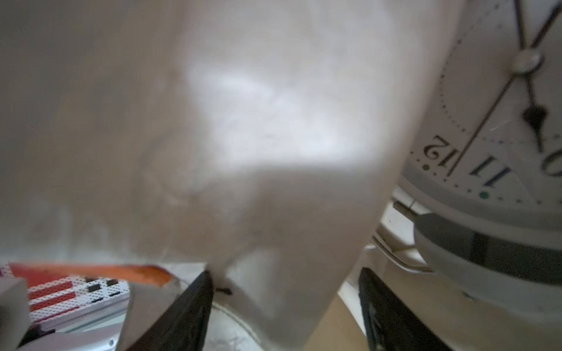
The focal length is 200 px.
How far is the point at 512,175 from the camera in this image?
6.7 cm

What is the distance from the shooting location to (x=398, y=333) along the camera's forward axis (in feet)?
0.215

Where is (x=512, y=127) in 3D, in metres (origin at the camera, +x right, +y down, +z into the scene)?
(0.075, -0.014, 0.063)

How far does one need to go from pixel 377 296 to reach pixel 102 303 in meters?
0.678

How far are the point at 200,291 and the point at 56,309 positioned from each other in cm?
65.6

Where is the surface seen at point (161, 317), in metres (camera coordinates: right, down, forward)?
(-0.040, 0.045, 0.066)

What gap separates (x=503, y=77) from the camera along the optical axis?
0.205 ft

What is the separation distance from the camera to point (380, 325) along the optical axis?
7.9cm

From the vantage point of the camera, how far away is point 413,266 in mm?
129

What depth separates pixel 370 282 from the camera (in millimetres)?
84

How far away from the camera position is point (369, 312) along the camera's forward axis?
8.6cm

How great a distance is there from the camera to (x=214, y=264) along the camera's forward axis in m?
0.100

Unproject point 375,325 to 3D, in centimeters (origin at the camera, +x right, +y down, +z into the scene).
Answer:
(3.9, 6.0, 8.2)

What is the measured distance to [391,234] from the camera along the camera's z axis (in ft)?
0.461

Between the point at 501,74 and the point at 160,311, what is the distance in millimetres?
165
